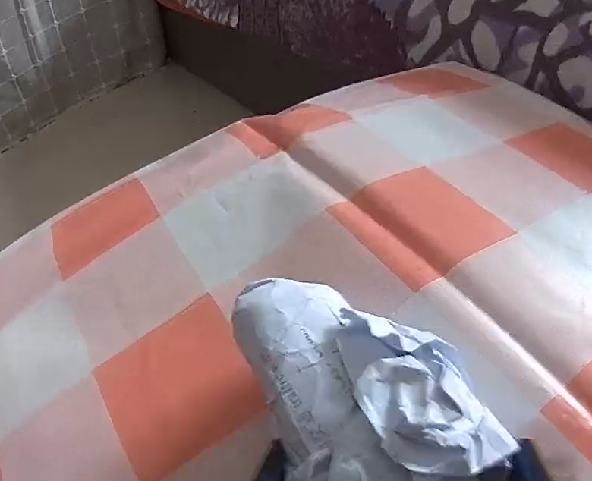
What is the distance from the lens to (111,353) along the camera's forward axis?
0.169m

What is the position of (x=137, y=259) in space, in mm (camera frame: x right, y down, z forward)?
(-71, 6, 202)

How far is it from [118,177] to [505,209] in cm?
73.3

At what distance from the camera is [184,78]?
3.436 feet

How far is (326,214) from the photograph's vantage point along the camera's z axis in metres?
0.193

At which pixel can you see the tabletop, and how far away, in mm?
(481, 205), 186 mm

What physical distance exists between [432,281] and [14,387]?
0.575 ft

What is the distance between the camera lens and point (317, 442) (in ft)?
0.309

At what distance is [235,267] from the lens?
186 mm

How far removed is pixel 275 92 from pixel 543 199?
1.843ft

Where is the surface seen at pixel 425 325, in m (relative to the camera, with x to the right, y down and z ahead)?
(0.042, 0.027, 0.146)

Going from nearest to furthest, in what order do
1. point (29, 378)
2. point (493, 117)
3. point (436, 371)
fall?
point (436, 371) < point (29, 378) < point (493, 117)

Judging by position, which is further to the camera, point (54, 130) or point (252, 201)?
point (54, 130)

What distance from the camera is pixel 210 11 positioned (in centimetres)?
71.9

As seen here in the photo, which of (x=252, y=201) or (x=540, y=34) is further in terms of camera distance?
(x=540, y=34)

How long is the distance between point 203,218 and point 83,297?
0.064 m

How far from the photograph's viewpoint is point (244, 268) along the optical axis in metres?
0.184

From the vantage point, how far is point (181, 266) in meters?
0.193

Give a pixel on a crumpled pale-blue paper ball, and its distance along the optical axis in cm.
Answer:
(382, 439), 8.7 cm
